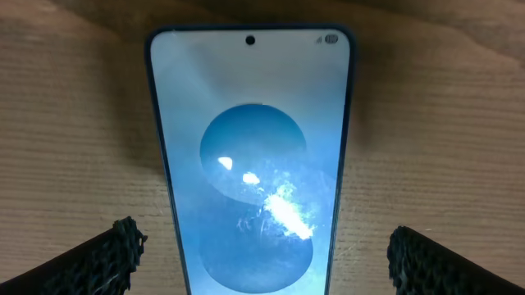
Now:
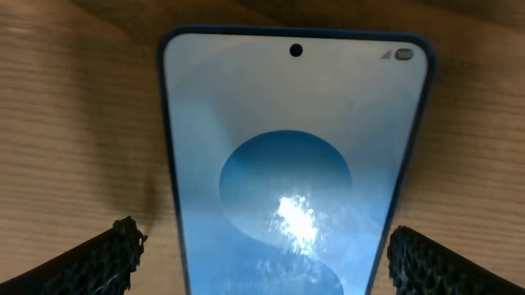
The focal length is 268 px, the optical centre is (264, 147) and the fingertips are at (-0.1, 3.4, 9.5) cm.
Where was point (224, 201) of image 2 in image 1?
[205, 169]
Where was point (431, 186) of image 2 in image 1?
[376, 146]
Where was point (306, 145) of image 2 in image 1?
[267, 116]
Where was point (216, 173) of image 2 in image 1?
[197, 143]
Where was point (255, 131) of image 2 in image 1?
[225, 106]
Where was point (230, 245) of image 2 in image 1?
[214, 207]
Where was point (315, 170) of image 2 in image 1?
[276, 137]
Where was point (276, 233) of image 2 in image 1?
[250, 194]
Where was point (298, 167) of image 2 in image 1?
[262, 135]
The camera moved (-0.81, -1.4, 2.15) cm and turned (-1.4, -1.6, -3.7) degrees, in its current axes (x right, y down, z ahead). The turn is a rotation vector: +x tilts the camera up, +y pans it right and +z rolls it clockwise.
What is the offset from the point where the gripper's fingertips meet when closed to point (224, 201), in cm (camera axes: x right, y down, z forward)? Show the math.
Same point in image 1: (205, 169)
Lens distortion: small
With the camera's turn undone = (205, 169) rotated by (1.4, 1.6, 3.7) degrees = (212, 159)
Disparity in y = 159 - 201 = -42 px
Pixels from centre = 159 - 147 = 12 px
Depth = (focal length * move down - pixels from centre * move ahead) / disparity = (268 * (-1.4) - 12 * 2.15) / (-42) = (-375.2 - 25.8) / (-42) = -401 / (-42) = 9.5 cm
Right of the camera = (x - centre x) * depth / focal length = (224 - 264) * 9.5 / 268 = -1.4 cm
Down from the camera = (y - centre y) * depth / focal length = (201 - 147) * 9.5 / 268 = 1.9 cm
From the fingertips = (right, down, depth) - fingertips = (-1.4, 1.9, 9.5) - (-0.1, 3.4, 9.5) = (-1.3, -1.5, 0.0) cm
Between the fingers? maybe
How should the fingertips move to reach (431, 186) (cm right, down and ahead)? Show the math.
Same point in image 1: (376, 146)
Lens distortion: small
With the camera's turn undone = (376, 146) rotated by (1.4, 1.6, 3.7) degrees = (385, 147)
Disparity in x = 385 - 431 = -46 px
Pixels from centre = 385 - 264 = 121 px
Depth = (focal length * move right - pixels from centre * move ahead) / disparity = (268 * (-0.81) - 121 * 2.15) / (-46) = (-217.08 - 260.15) / (-46) = -477.23 / (-46) = 10.4 cm
Right of the camera = (x - centre x) * depth / focal length = (431 - 264) * 10.4 / 268 = 6.5 cm
Down from the camera = (y - centre y) * depth / focal length = (186 - 147) * 10.4 / 268 = 1.5 cm
From the fingertips = (right, down, depth) - fingertips = (6.5, 1.5, 10.4) - (-0.1, 3.4, 9.5) = (6.6, -1.9, 0.9) cm
Between the fingers? no
